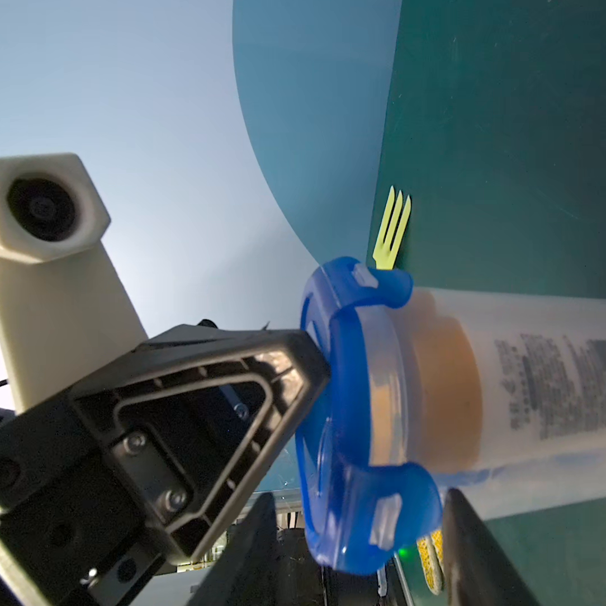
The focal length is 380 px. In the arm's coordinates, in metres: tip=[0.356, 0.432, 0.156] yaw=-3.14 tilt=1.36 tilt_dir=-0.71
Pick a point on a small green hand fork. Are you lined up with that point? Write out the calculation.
Small green hand fork: at (396, 216)
Where the gripper would land if it went straight down: (360, 516)
Gap right in the picture: about -0.282 m (as if seen from straight overhead; perspective puts the point's pixel right of the landing spot)
Gap up in the picture: about 0.223 m
Picture right, in the arm's axes = (cos(yaw), sin(yaw)) = (cos(-3.14), sin(-3.14)) = (-1.000, -0.002)
Picture up, in the arm's axes = (-sin(yaw), cos(yaw)) = (0.002, -1.000)
Move = gap right * picture right + gap up * picture up = -0.282 * (-1.000, -0.002) + 0.223 * (0.002, -1.000) = (0.282, -0.222) m
Target = tip + move = (0.356, 0.432) + (0.282, -0.222) = (0.638, 0.210) m
Length of the move = sqrt(0.282^2 + (-0.222)^2) = 0.359 m
Lined up (within 0.02 m)? 0.359 >= 0.02, so no
